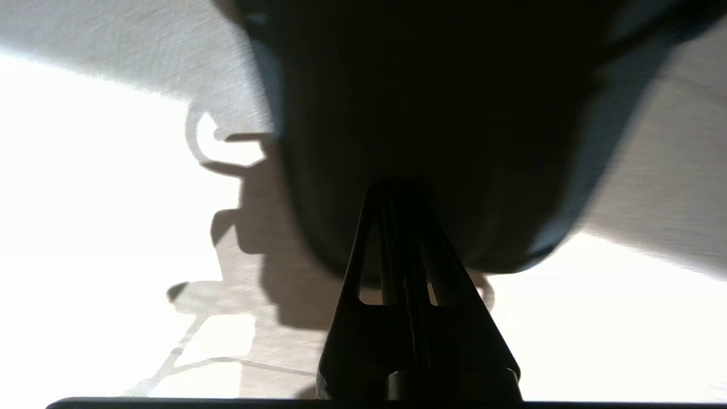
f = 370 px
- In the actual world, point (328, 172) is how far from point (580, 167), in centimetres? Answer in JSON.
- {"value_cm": 10.4}
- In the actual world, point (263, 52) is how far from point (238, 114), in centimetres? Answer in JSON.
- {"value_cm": 2.2}
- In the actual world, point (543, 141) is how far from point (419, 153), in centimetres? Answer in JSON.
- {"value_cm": 5.1}
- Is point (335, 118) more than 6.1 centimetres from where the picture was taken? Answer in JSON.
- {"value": true}
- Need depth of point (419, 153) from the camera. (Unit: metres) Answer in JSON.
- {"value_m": 0.139}
